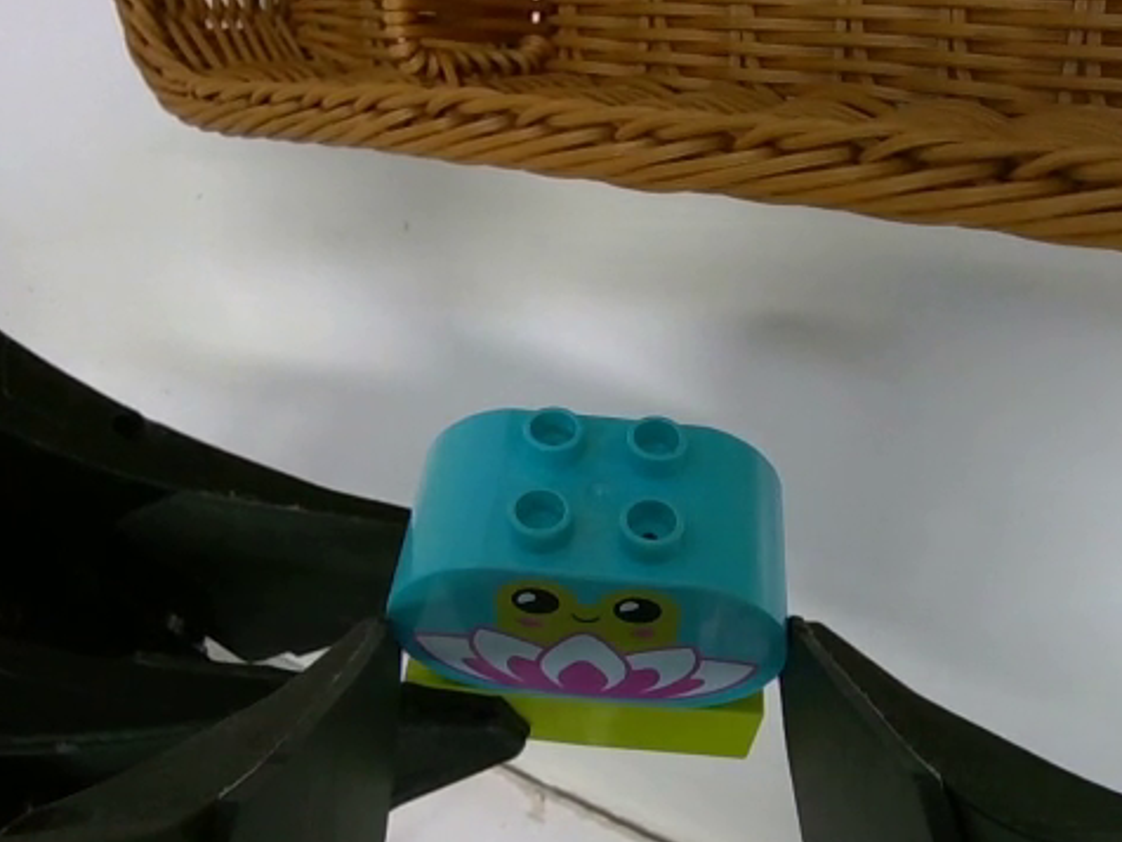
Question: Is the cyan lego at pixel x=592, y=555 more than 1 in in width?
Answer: yep

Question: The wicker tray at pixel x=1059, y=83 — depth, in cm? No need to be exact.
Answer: 19 cm

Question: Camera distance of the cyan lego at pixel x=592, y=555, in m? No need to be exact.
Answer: 0.13 m

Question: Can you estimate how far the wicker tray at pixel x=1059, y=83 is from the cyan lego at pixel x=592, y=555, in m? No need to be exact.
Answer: 0.14 m

